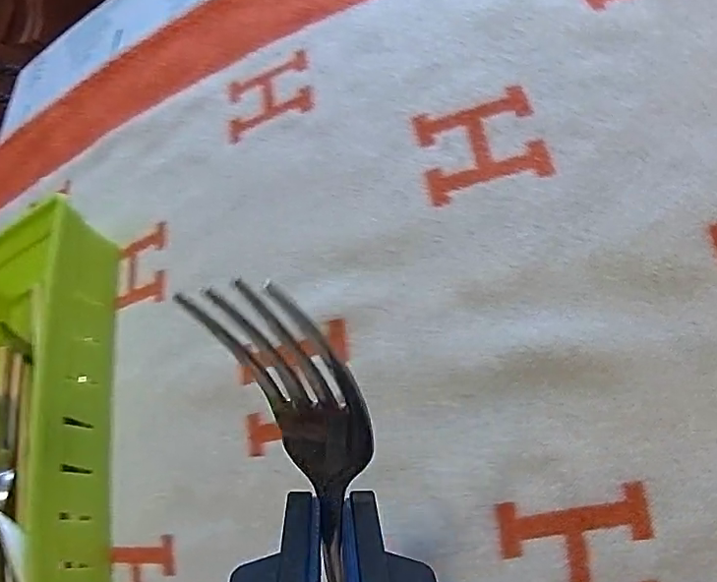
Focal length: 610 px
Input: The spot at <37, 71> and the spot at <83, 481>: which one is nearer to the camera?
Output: The spot at <83, 481>
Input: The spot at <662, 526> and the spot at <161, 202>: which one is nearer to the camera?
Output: The spot at <662, 526>
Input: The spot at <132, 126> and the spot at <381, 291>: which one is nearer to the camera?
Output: The spot at <381, 291>
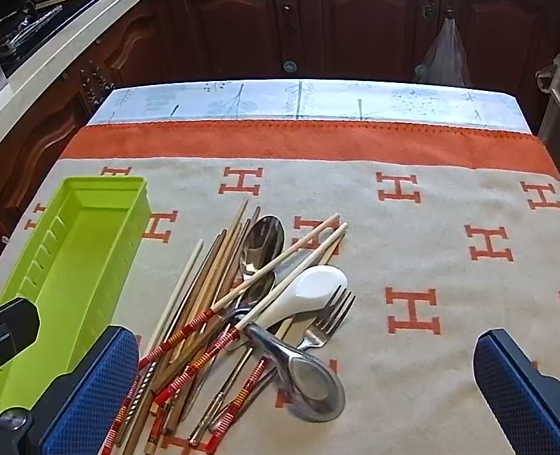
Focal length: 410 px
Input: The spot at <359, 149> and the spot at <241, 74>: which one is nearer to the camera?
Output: The spot at <359, 149>
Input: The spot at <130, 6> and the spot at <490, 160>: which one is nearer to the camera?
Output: The spot at <490, 160>
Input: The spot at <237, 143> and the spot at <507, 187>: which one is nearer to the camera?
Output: The spot at <507, 187>
